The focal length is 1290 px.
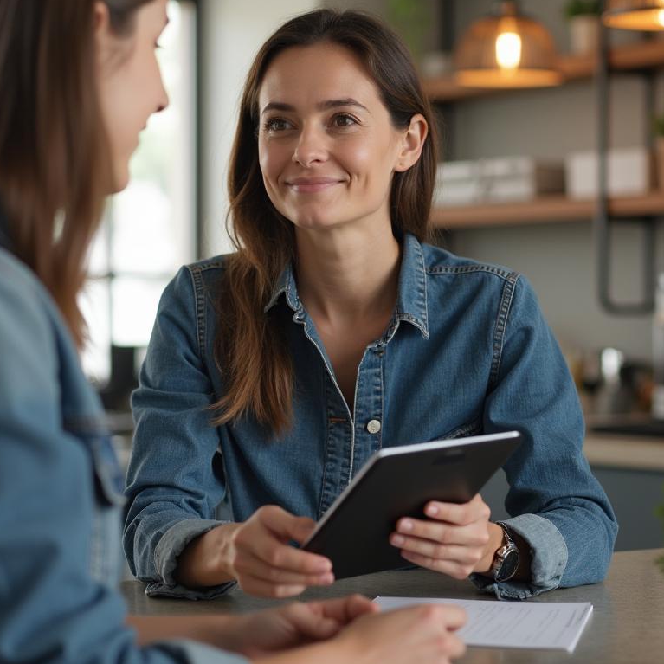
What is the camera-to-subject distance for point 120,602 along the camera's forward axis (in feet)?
2.99

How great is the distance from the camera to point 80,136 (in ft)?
3.15

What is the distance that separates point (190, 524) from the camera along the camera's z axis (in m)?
1.62

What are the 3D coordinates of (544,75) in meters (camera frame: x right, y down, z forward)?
(0.61, -0.74, 3.73)

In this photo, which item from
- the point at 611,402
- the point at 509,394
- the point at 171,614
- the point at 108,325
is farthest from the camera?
the point at 108,325

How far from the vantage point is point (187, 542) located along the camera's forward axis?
158cm

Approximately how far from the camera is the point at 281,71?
193 centimetres

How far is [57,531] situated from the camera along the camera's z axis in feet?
2.77

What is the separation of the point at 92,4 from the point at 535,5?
3.95 meters

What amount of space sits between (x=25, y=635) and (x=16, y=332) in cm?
20

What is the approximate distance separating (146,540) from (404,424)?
0.42m

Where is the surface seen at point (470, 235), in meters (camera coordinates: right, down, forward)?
(0.53, -0.37, 4.93)

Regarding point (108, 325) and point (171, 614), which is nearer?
point (171, 614)

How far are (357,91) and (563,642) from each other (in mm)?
940

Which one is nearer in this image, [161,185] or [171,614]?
[171,614]

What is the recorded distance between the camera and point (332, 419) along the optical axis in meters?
1.87

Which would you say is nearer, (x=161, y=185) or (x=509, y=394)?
(x=509, y=394)

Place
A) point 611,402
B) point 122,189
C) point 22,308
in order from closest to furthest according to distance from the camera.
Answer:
point 22,308 → point 122,189 → point 611,402

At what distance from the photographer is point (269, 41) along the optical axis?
1.96m

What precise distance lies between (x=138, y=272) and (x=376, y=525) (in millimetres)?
4202

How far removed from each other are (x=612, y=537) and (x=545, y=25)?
10.7 ft

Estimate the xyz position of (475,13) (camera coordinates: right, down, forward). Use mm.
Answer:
(550, -1220, 4936)

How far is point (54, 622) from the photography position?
0.85m
